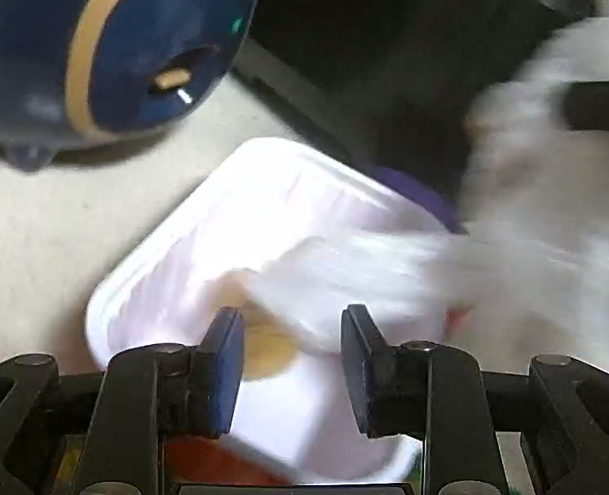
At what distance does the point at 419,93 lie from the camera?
1.171 feet

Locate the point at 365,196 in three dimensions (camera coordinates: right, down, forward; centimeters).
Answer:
(3.0, -2.5, 30.1)

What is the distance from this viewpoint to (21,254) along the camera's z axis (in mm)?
257

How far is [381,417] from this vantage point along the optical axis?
0.106 meters

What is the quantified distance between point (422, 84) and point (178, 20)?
0.165m

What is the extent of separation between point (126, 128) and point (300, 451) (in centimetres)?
16.7

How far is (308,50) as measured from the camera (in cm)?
38.6

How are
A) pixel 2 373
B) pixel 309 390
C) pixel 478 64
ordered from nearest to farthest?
pixel 2 373 < pixel 309 390 < pixel 478 64

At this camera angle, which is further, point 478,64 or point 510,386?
point 478,64

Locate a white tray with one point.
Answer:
(205, 254)

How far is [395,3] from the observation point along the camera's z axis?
1.119 feet

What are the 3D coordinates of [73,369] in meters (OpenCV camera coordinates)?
(-0.090, 0.050, 0.226)

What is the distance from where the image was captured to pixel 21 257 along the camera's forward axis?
256mm

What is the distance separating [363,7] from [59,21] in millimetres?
202

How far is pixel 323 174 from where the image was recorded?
301 millimetres

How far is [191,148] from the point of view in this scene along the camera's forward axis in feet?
1.203

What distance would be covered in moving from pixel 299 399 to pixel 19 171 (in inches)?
7.20
